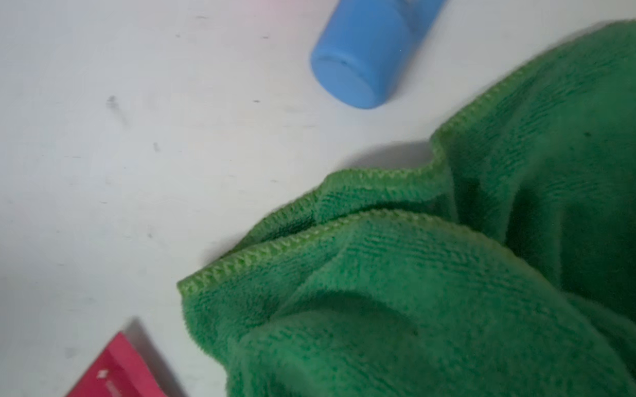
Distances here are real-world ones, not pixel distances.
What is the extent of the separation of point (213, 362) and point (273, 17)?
0.415 feet

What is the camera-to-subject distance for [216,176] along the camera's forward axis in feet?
0.440

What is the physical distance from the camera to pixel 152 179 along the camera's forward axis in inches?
5.56

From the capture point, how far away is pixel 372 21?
10.6cm

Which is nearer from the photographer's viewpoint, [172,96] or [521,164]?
[521,164]

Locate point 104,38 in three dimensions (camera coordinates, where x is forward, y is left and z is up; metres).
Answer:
(0.167, 0.098, 0.069)

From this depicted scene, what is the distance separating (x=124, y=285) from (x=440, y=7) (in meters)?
0.150

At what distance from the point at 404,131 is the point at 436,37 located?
3.6 cm

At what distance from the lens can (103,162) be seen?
5.88 inches

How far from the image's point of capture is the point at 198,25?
0.155 meters

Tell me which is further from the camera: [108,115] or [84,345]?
[108,115]

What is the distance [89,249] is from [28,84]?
89 mm

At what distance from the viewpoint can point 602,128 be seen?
91 millimetres

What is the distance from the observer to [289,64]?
0.138 metres

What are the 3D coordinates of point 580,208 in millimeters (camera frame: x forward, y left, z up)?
(89, -71, -2)

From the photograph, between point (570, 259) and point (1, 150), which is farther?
point (1, 150)

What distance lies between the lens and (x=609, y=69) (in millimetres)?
92
